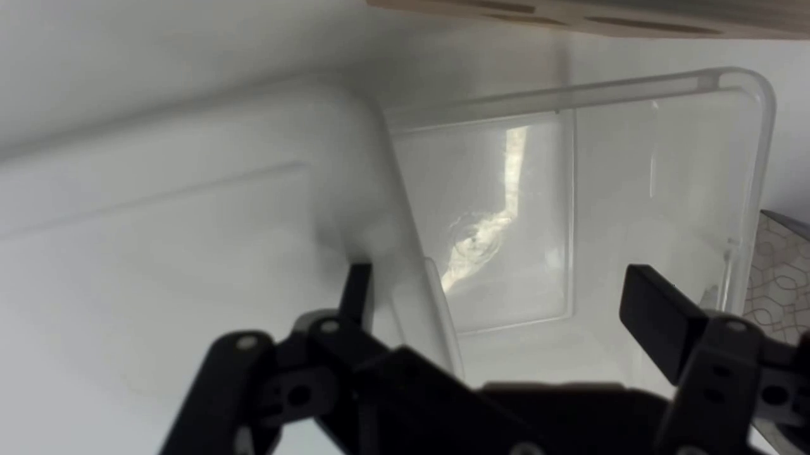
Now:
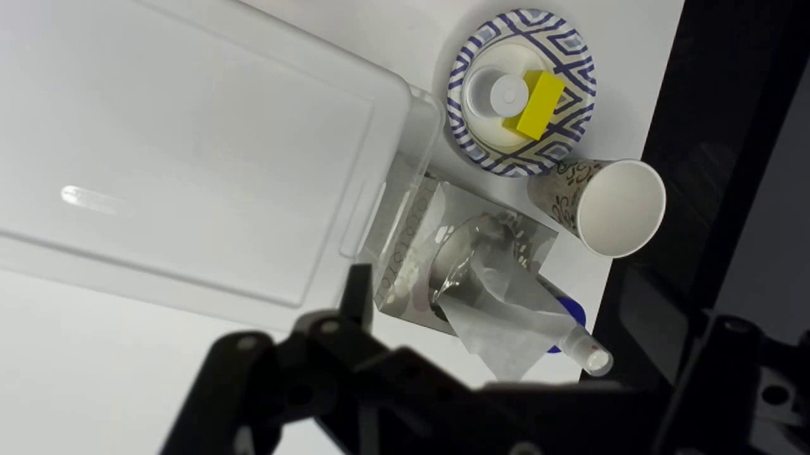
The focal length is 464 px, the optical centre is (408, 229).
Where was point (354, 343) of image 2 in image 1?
on the gripper
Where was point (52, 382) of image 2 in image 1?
out of view
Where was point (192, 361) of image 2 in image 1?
out of view
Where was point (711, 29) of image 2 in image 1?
out of view
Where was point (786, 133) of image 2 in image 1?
out of view
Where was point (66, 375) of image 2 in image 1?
out of view
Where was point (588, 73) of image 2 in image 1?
out of view
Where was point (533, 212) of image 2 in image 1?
out of view
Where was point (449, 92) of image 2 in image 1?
out of view
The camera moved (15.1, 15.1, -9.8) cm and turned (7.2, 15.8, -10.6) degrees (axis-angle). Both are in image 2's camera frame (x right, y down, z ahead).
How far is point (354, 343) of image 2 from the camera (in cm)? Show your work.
Match in image 1: it moves with the camera, so can't triangulate
Depth by eye ≈ 10.9 cm
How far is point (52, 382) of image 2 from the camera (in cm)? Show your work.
Match in image 1: out of view, so can't triangulate
Depth by eye ≈ 44.0 cm
